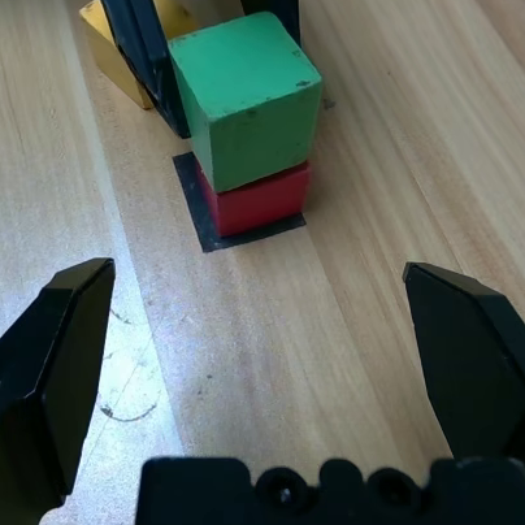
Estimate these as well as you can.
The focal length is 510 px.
(1) Teleop here, how wide is the green block near column 243, row 79 so I can set the jaws? Reply in plain English.
Solution: Best guess: 48 mm.
(2) Straight-line distance, the red block near column 256, row 196 to the green block near column 243, row 79? Reply in plain English.
Solution: About 56 mm.
(3) what is distance of the red block near column 256, row 196 to the camera
Reply in plain English.
Solution: Roughly 215 mm.
(4) Camera-to-green block near column 243, row 79 range? Reply in plain English.
Solution: 173 mm, roughly.
